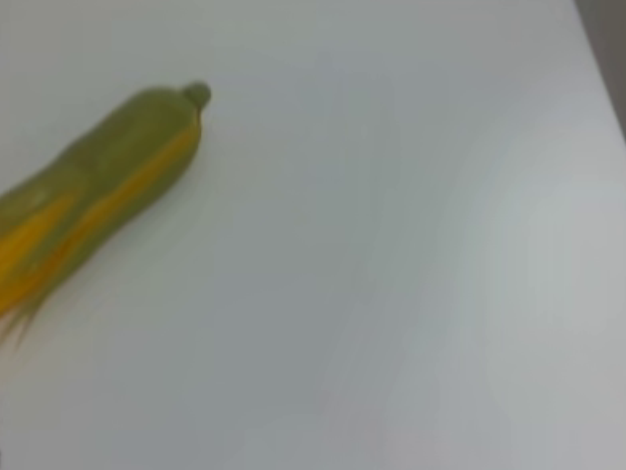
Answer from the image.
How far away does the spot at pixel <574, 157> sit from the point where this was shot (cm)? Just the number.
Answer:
54.9
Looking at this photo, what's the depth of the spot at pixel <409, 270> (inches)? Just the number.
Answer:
19.4
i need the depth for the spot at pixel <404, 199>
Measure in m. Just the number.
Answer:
0.524
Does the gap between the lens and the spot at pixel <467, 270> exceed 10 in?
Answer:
Yes.
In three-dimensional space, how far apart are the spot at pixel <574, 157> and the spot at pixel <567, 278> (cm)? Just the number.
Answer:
8.8
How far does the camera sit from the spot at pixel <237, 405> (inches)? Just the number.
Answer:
17.3
